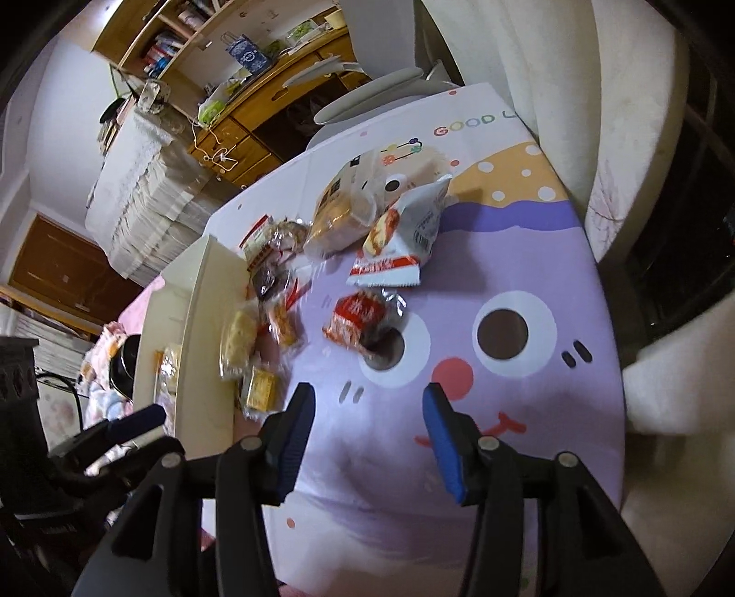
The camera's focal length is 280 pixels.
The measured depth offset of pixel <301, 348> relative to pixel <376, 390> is 58 millimetres.
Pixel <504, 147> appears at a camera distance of 240 millimetres.
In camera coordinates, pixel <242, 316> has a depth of 298 millimetres.
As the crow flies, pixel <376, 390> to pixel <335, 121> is 467 millimetres.
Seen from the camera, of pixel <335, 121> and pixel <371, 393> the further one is pixel <335, 121>.
